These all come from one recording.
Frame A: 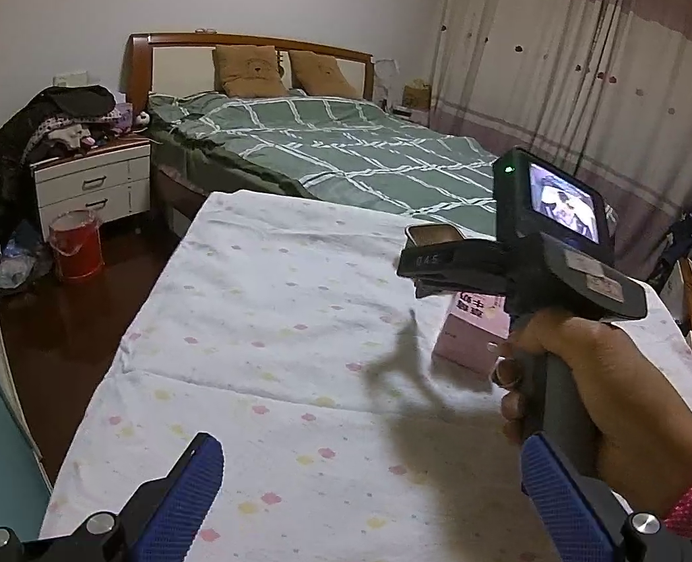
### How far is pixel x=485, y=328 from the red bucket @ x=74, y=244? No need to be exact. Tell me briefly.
Looks like 167 cm.

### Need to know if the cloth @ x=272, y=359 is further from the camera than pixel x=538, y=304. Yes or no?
Yes

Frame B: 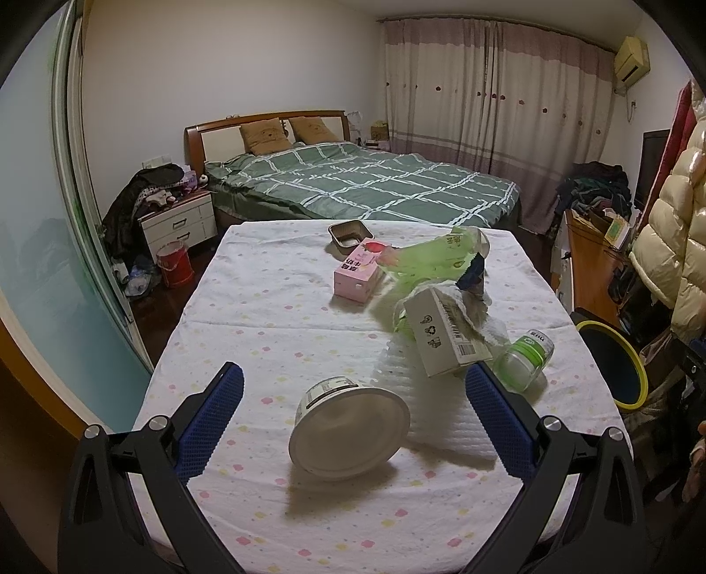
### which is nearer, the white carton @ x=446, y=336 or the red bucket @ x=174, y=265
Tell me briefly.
The white carton, it seems.

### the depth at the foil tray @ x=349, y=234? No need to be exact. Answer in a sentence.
It's 51 cm away.

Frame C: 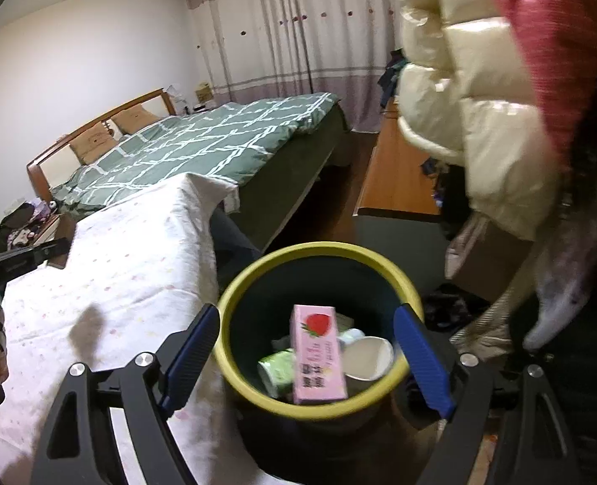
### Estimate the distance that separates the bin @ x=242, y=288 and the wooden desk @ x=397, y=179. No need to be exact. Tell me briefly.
Best guess: 58 cm.

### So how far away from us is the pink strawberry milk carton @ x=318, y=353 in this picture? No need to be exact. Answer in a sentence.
The depth is 27 cm.

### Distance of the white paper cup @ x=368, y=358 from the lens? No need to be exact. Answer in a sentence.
It's about 29 cm away.

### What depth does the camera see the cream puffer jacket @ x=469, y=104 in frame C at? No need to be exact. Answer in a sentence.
The depth is 19 cm.

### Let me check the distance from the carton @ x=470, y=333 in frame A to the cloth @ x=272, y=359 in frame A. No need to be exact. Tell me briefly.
Around 15 cm, point to point.

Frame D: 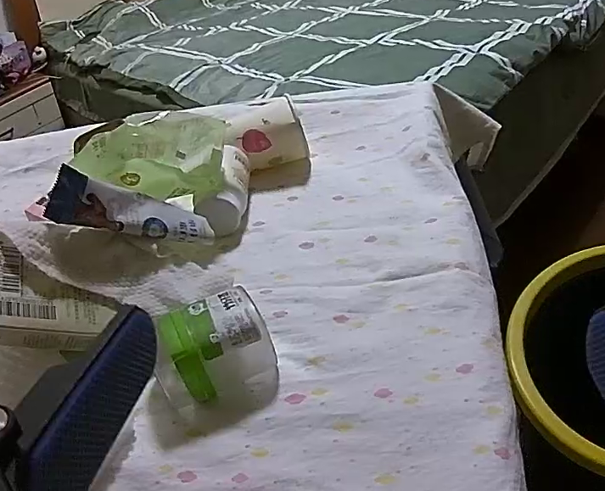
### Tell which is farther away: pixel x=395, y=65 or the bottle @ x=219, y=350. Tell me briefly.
Farther: pixel x=395, y=65

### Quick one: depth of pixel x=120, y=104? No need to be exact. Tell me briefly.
Maybe 161 cm.

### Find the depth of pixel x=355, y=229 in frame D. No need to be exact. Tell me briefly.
Approximately 42 cm.

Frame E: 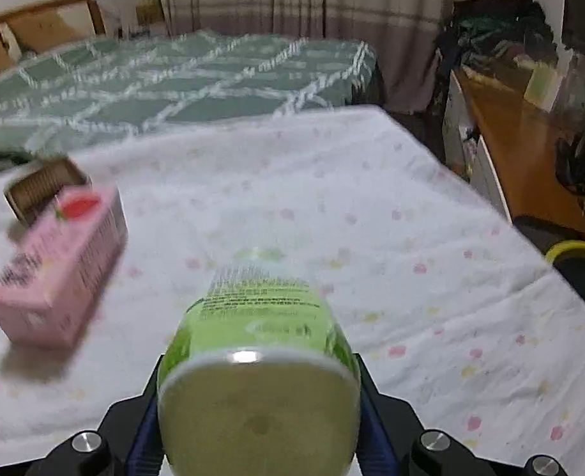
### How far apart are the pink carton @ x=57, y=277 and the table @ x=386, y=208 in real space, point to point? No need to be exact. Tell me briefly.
Around 26 cm, point to point.

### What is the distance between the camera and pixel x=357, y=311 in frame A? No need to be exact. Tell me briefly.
34 cm or so.

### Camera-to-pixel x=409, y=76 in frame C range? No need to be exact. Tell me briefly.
Close to 27 cm.

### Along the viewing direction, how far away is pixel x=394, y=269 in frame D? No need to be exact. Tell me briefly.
Looks like 37 cm.

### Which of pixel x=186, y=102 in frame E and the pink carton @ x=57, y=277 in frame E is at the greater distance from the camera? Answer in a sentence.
My answer is pixel x=186, y=102 in frame E.

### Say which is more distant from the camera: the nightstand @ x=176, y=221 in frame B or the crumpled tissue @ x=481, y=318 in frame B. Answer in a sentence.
The nightstand is deeper.

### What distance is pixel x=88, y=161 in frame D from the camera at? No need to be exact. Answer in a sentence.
I'd estimate 36 cm.

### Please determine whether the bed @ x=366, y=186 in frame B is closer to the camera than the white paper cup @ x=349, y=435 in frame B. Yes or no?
No

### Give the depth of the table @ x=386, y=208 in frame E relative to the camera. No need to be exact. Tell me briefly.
About 33 cm from the camera.

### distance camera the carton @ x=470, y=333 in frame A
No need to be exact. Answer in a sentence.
The camera is 29 cm from the carton @ x=470, y=333 in frame A.

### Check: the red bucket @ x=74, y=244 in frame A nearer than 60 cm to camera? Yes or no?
No

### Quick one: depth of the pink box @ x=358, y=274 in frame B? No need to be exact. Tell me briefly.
Roughly 37 cm from the viewpoint.

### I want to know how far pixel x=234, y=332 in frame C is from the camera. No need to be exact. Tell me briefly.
Estimated at 30 cm.

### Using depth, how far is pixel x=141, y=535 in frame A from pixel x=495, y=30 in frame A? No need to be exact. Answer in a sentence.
My estimate is 373 cm.

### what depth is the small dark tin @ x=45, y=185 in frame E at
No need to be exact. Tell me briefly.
About 30 cm.

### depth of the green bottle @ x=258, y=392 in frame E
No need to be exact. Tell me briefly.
8 cm or so.

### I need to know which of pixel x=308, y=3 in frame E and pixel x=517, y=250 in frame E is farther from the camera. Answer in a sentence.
I think pixel x=308, y=3 in frame E.

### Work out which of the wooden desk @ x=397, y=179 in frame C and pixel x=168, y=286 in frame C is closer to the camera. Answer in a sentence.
It looks like pixel x=168, y=286 in frame C is nearer.

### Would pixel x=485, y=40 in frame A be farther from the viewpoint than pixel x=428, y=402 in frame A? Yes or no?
Yes

